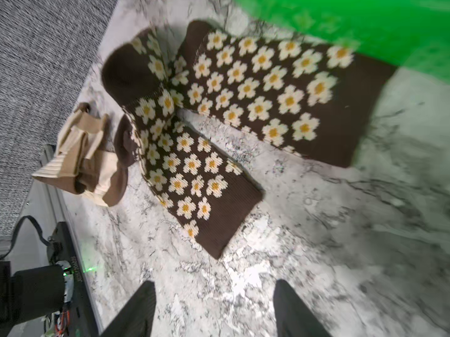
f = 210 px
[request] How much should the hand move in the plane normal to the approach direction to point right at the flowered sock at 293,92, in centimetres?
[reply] right: 6.0 and up: 7.0
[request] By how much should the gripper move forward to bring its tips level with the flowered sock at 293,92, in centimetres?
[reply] 11.0
